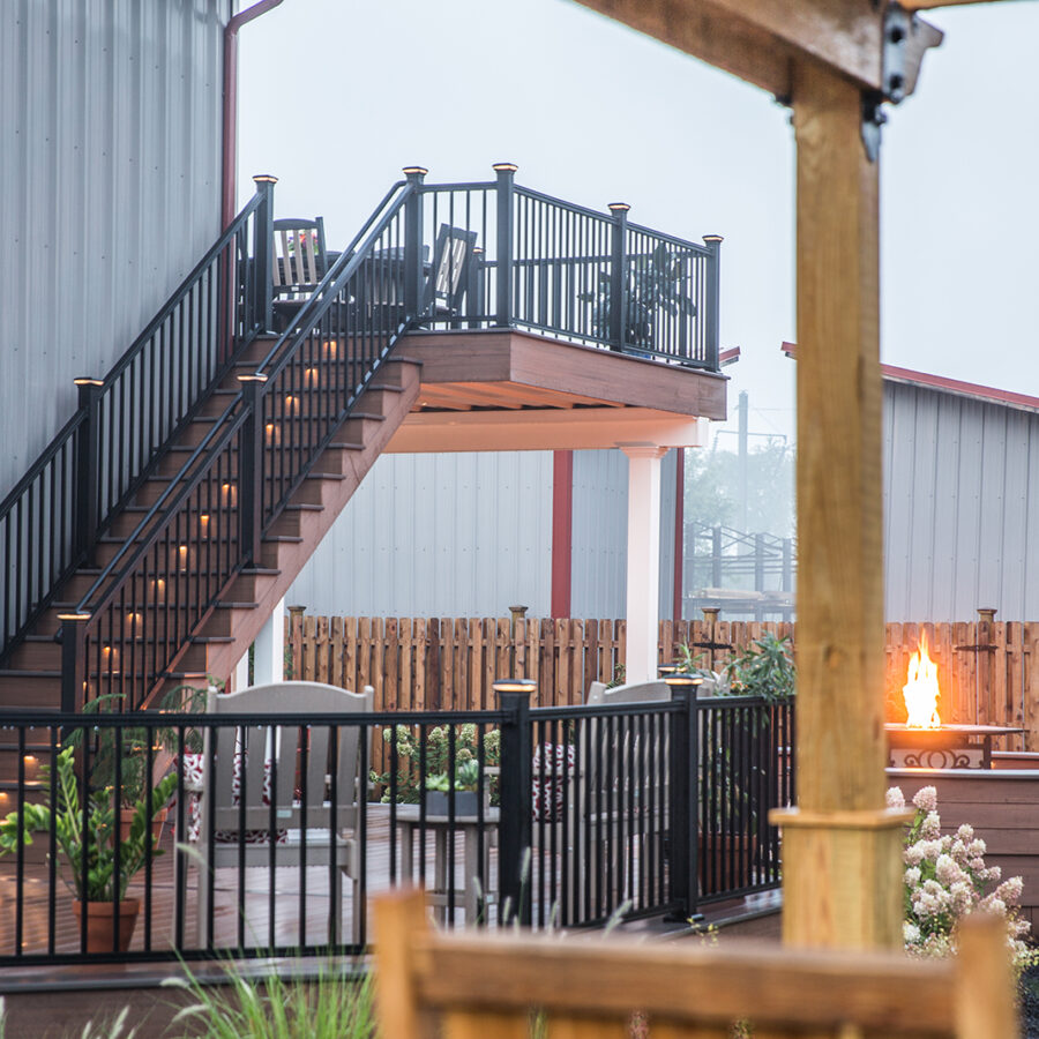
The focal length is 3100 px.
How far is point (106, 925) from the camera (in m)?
11.912
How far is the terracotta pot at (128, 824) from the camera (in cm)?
1508.6
